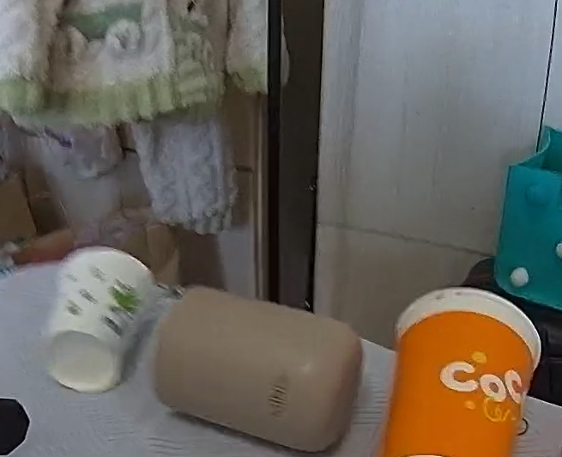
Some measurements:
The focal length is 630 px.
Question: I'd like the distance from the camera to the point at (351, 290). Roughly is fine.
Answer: In camera coordinates, the point at (351, 290) has a depth of 1.13 m.

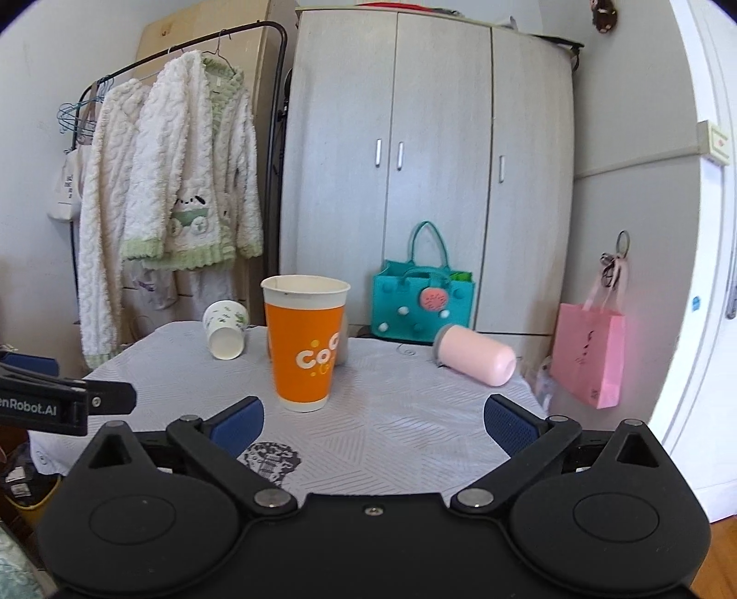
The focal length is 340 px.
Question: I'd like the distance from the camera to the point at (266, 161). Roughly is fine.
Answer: In camera coordinates, the point at (266, 161) has a depth of 1.19 m.

